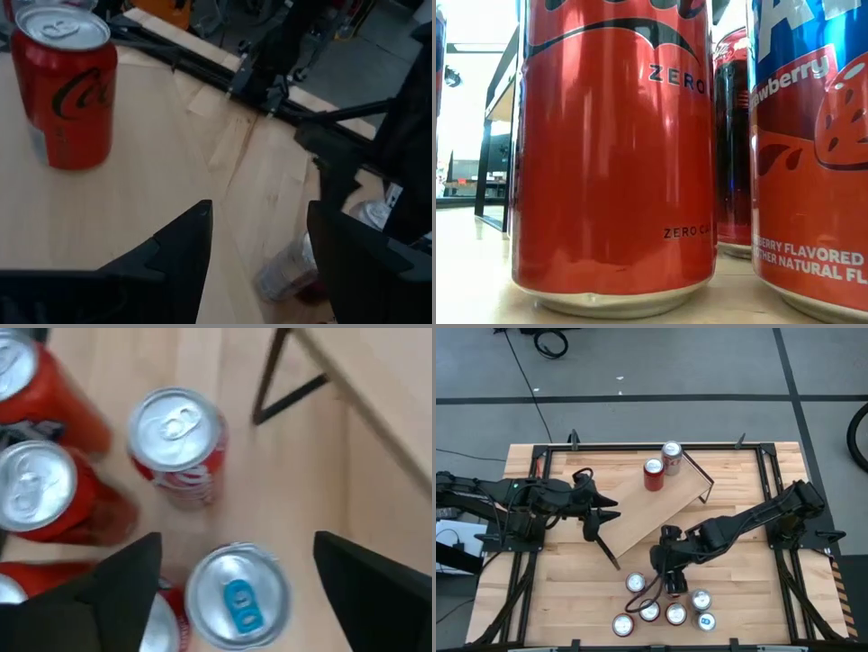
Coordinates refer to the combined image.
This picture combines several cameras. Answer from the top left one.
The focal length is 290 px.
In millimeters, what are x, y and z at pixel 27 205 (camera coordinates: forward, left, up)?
(240, 149, -34)

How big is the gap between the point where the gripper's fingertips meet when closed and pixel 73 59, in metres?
0.160

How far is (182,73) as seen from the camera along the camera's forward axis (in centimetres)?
69.0

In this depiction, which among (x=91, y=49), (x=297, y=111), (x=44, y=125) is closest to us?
(x=91, y=49)

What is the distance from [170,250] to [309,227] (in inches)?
2.24

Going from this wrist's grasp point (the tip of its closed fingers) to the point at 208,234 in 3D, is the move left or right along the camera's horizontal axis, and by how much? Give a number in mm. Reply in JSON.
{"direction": "left", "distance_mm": 20}

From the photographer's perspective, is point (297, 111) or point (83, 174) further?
point (297, 111)

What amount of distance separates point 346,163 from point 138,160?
0.647 ft

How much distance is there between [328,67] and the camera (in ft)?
10.123

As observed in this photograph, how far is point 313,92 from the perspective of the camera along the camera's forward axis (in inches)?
103.67

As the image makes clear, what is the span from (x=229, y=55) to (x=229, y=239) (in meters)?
0.649

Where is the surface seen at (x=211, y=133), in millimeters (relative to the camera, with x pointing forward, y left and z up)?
(585, 7, 56)

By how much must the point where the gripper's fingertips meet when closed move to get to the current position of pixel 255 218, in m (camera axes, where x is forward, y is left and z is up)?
(0.371, -0.049, -0.075)

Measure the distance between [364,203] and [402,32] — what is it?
5.706m

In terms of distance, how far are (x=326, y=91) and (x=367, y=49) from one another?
5.891 feet

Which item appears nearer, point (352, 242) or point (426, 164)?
point (352, 242)

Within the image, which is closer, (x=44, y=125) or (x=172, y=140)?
(x=44, y=125)

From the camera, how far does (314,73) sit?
2.892m

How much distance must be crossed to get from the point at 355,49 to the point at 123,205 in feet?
13.925

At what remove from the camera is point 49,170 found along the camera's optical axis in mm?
264

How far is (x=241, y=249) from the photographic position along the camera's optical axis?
435 millimetres

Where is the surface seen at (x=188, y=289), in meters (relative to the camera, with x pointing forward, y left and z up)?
(0.073, 0.007, -0.032)

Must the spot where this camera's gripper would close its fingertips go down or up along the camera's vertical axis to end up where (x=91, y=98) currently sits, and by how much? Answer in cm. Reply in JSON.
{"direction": "up", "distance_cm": 6.5}

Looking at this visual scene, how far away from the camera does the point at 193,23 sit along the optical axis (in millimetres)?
2680

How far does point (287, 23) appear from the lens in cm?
52.4

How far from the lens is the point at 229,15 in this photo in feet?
10.126

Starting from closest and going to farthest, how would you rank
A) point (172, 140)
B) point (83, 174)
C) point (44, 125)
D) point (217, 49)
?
point (44, 125)
point (83, 174)
point (172, 140)
point (217, 49)
